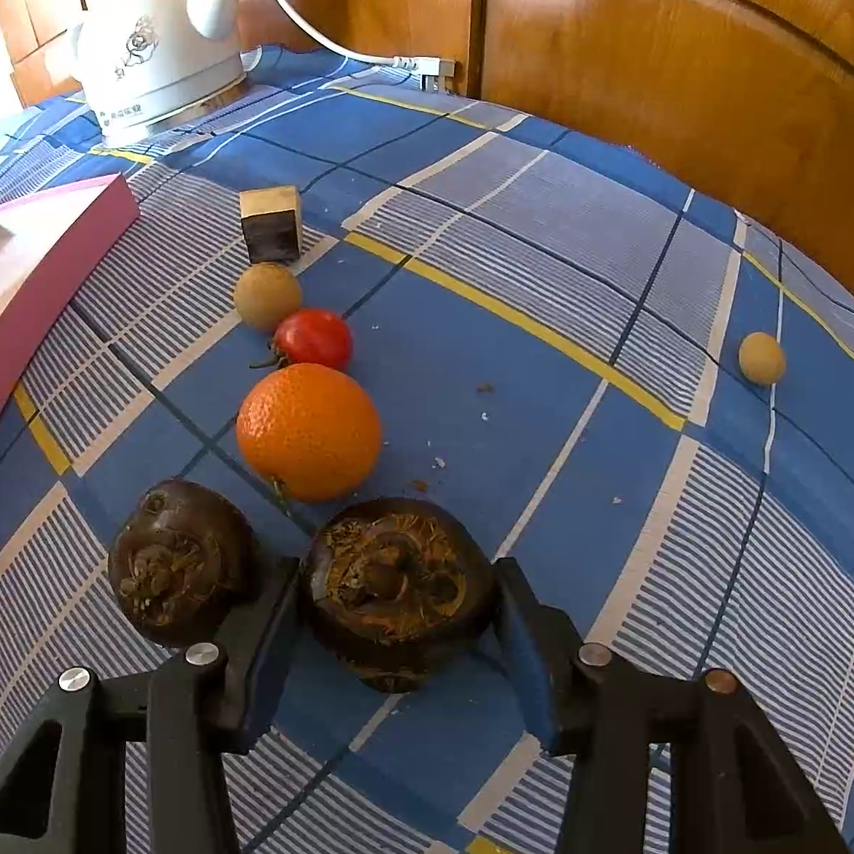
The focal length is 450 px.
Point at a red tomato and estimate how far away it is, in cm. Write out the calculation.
Position in the image: (314, 338)
Edge pixels: (272, 337), (352, 340)
Size in the image = √((352 − 272)² + (340 − 337)²) = 80 px
True size ≈ 2.7 cm
Depth = focal length × true size / size in the image = 450 × 2.7 / 80 = 15.2 cm
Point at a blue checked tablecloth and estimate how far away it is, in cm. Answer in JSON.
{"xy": [553, 267], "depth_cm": 17.9}
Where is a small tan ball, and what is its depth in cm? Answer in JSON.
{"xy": [761, 356], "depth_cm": 14.5}
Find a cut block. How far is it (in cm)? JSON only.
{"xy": [270, 223], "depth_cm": 16.0}
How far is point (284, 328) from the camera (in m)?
0.140
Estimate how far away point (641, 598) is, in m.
0.119
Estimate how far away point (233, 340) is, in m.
0.163
